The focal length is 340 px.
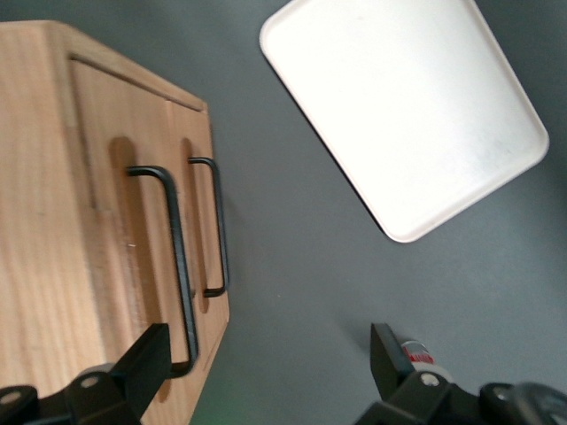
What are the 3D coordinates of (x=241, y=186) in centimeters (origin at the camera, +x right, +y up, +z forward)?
(-7.1, 4.1, 52.8)

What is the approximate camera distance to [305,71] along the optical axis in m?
0.49

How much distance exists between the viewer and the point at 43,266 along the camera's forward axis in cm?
19.5

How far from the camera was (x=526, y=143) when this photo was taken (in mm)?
500

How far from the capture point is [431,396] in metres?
0.09

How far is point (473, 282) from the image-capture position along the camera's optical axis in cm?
54.6

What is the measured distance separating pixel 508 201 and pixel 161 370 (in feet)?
1.81

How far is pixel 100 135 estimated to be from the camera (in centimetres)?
21.5

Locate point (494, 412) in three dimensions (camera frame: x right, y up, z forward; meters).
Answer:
(0.051, -0.049, 0.083)

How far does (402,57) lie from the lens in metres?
0.48

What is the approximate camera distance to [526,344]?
564 millimetres

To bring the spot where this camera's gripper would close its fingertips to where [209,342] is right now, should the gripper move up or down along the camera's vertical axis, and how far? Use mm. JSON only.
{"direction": "down", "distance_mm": 112}

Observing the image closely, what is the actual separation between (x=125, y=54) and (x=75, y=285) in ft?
1.37

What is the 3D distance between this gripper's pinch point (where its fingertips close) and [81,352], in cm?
12.9

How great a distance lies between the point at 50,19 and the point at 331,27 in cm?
40.3

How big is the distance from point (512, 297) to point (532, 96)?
31.1cm

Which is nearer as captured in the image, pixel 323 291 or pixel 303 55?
pixel 303 55

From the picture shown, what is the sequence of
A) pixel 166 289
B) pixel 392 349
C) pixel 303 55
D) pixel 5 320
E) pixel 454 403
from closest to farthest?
pixel 454 403 → pixel 392 349 → pixel 5 320 → pixel 166 289 → pixel 303 55

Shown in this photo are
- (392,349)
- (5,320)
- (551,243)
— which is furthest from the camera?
(551,243)

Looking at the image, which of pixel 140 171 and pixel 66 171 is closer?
pixel 66 171

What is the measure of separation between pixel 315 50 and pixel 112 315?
0.43 meters

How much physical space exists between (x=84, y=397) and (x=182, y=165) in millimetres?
299

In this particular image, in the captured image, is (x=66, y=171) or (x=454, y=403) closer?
(x=454, y=403)

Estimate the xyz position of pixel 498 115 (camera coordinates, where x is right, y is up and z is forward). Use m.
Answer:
(0.308, 0.142, 0.494)

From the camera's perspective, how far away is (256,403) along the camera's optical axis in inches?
23.66

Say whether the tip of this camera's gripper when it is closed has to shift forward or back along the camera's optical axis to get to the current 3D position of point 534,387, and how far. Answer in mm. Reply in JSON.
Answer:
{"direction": "back", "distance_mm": 64}

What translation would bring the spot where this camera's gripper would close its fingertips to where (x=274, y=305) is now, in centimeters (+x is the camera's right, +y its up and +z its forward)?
(-1.3, -9.9, 41.0)
